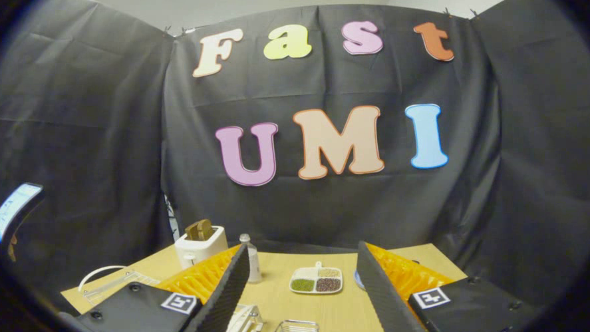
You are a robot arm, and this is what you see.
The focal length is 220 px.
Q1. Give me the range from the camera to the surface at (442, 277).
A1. ~77 millimetres.

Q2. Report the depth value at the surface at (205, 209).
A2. ~985 millimetres.

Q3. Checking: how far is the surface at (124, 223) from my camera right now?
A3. ~758 millimetres.

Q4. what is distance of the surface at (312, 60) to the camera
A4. ~876 millimetres.

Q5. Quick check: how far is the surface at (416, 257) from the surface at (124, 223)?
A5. ~1229 millimetres.

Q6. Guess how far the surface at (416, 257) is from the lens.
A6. ~603 millimetres.

